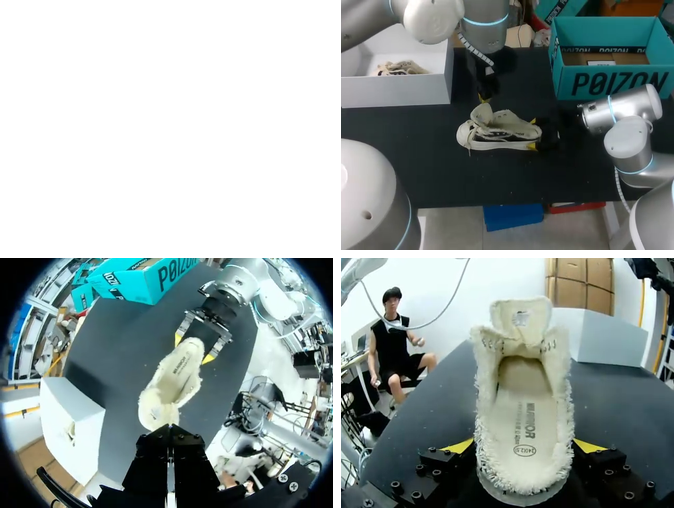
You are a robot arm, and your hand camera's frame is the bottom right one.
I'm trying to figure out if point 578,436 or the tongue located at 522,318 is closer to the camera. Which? point 578,436
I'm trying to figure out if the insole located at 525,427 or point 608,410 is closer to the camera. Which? the insole located at 525,427
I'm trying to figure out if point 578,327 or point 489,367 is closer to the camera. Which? point 489,367
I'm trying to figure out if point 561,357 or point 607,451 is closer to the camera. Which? point 607,451
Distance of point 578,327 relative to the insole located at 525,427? around 313 mm
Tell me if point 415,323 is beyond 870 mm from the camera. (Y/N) Y
